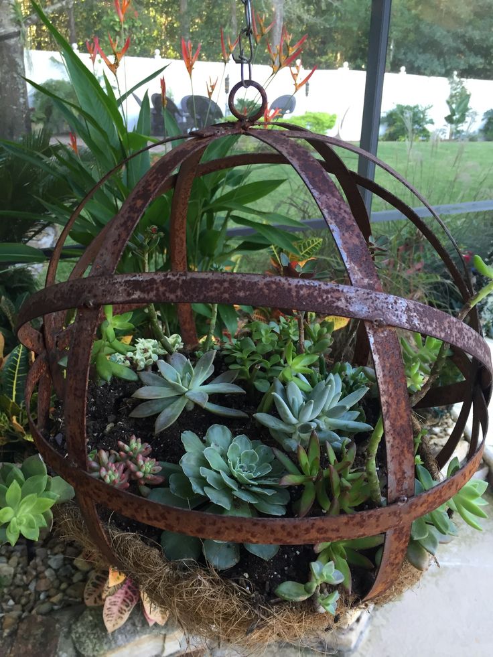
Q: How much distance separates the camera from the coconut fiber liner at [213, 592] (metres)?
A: The camera is 0.683 m from the coconut fiber liner at [213, 592].
